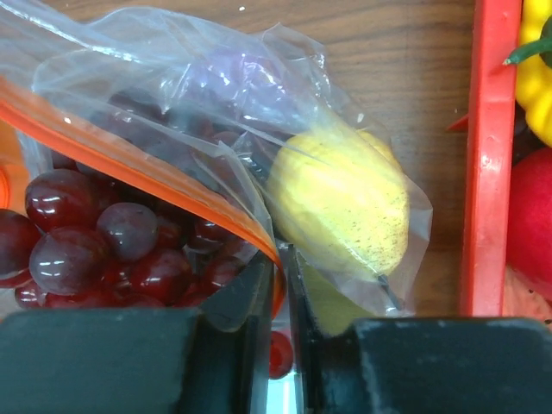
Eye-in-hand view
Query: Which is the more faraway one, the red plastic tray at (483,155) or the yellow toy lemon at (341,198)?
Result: The yellow toy lemon.
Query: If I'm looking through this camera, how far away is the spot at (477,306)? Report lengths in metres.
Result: 0.14 metres.
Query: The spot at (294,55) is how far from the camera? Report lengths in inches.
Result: 9 inches.
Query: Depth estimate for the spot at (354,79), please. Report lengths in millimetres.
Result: 220 millimetres.
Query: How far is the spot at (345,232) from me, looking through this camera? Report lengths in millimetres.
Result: 160 millimetres.
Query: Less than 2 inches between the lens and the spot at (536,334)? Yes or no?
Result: Yes.
